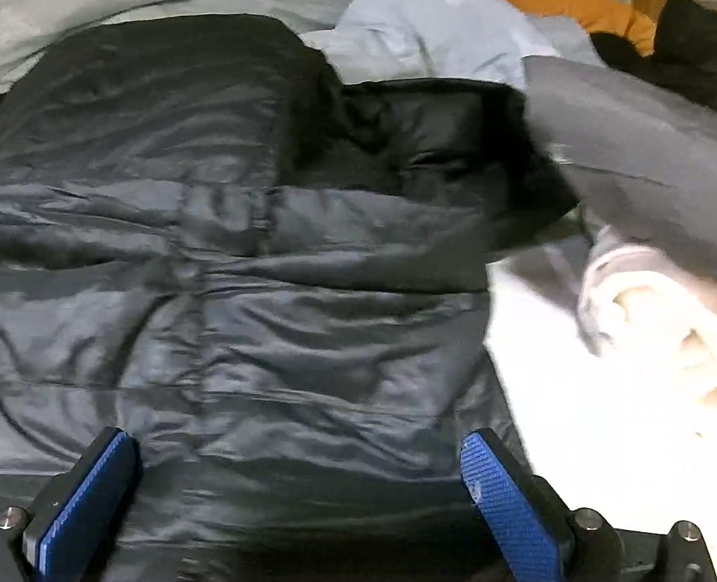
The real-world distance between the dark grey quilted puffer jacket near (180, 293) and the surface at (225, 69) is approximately 16.1 cm.
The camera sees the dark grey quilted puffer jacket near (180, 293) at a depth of 13.6 cm.
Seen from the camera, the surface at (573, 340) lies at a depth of 18.7 cm.
